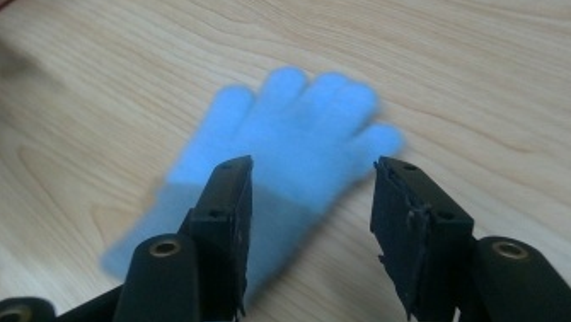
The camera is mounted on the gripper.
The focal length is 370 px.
From the viewpoint of this photo, pixel (x=38, y=97) is 19.9 cm away.
Measured from the camera, the farther of pixel (x=92, y=33) and pixel (x=495, y=96) is pixel (x=92, y=33).
The difference in camera distance, pixel (x=7, y=2) minus pixel (x=270, y=155), is 8.4 cm.
